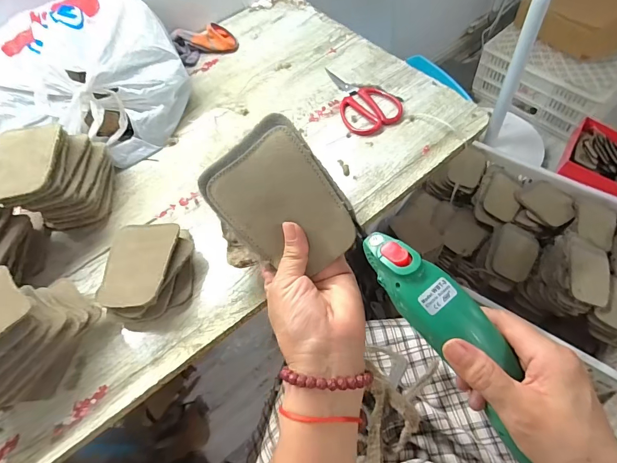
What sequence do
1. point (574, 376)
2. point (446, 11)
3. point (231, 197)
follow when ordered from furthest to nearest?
1. point (446, 11)
2. point (231, 197)
3. point (574, 376)

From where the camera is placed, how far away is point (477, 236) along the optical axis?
919 millimetres

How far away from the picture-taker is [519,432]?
20.8 cm

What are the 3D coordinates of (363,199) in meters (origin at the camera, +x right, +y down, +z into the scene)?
(0.081, -0.046, 0.528)

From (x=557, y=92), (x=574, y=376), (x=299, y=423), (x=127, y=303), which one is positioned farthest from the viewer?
(x=557, y=92)

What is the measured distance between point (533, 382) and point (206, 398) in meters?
0.896

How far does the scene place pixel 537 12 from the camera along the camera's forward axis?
0.824 m

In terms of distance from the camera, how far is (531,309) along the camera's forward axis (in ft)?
2.728

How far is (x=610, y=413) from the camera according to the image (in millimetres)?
641

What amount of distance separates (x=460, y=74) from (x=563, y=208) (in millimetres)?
873

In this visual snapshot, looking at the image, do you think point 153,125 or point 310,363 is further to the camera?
point 153,125

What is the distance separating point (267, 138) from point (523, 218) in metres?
0.827

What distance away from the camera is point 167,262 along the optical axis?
0.466 m

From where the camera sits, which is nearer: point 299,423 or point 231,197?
point 299,423

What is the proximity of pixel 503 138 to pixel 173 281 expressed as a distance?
119.3cm

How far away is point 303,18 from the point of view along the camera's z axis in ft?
2.662

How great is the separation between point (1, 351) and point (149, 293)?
0.138 meters

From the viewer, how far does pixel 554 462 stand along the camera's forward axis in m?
0.198

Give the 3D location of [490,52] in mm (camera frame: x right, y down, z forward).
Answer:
(638, -626, 1246)

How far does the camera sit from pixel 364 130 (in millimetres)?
604

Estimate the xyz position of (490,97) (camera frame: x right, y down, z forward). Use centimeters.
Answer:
(68.8, -50.2, 134.0)

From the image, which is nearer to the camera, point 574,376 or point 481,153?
point 574,376

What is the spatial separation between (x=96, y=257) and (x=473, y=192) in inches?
33.50
